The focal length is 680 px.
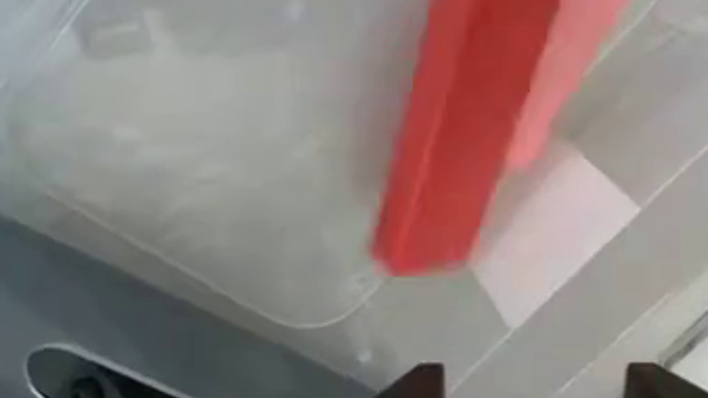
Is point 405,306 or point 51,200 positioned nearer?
point 51,200

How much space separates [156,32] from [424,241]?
0.093 metres

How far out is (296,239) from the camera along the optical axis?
0.226 m

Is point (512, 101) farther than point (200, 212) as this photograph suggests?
No

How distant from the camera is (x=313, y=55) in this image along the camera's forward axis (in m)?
0.199

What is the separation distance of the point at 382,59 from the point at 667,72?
0.099 metres

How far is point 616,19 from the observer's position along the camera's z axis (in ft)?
0.689

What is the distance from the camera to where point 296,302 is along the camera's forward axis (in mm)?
238

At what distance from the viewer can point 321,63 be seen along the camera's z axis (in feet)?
0.659

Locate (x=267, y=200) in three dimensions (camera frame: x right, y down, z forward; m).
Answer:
(-0.026, 0.001, 0.218)

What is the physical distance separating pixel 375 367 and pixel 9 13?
0.506ft

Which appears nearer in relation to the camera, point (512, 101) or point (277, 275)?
point (512, 101)

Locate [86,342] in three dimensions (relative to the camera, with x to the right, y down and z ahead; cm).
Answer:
(-6.5, 3.6, 17.3)

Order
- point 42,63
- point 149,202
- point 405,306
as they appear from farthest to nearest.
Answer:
1. point 405,306
2. point 149,202
3. point 42,63

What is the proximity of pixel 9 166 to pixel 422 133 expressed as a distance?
0.112m

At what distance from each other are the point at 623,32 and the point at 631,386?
15.2 centimetres

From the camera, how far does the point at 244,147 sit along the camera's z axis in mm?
208

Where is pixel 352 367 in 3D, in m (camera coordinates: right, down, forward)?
(0.000, 0.062, 0.247)

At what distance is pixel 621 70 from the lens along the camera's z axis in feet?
0.718

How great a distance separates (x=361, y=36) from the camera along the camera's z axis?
19.9 cm

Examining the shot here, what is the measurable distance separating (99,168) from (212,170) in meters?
0.030

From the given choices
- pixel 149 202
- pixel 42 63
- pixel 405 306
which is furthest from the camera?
pixel 405 306

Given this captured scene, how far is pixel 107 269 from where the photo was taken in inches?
8.33
